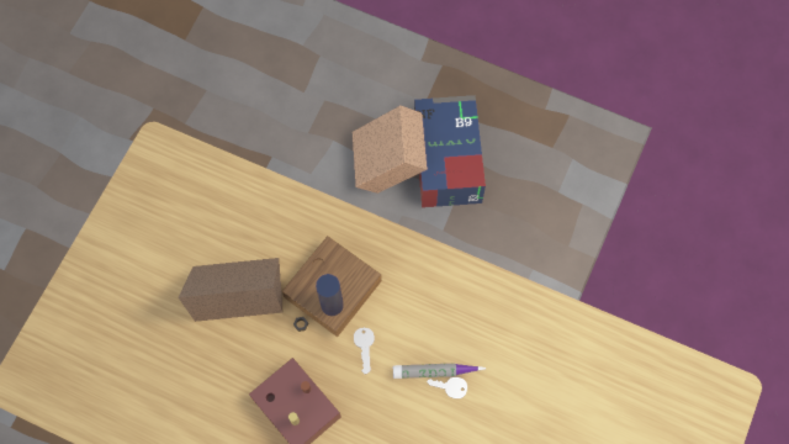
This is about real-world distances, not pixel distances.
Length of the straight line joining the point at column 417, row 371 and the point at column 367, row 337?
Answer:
6.1cm
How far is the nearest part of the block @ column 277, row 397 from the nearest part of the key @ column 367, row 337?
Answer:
4.4cm
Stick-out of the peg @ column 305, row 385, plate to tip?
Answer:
1.6cm
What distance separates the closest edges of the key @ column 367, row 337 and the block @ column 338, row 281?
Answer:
1.1cm
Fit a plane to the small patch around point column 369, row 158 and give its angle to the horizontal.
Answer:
46 deg
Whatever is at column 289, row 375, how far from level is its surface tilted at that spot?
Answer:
0 deg
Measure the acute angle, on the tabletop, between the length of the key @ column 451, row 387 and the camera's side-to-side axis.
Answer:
14 deg
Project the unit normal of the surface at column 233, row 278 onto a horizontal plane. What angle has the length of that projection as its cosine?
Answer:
35 deg
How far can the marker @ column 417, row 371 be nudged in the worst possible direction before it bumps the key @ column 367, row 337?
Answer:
2.2cm
